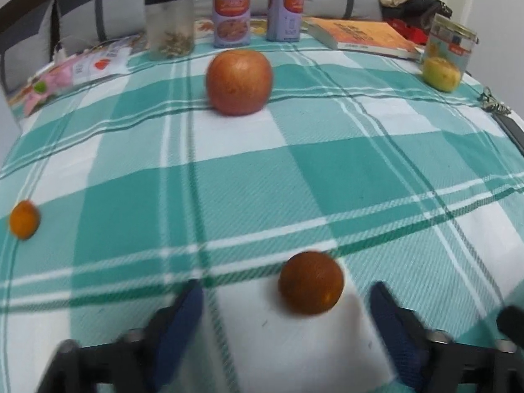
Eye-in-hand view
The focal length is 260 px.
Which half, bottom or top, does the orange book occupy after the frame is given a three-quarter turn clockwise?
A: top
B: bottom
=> A
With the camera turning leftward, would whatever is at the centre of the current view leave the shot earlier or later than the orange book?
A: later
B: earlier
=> A
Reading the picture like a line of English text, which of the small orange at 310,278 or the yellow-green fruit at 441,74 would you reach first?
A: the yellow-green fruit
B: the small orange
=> B
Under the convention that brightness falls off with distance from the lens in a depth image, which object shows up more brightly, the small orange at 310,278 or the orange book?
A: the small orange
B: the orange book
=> A
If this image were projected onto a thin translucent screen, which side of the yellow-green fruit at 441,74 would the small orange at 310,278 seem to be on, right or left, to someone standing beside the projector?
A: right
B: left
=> B
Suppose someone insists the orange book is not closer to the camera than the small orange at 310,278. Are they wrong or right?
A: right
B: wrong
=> A
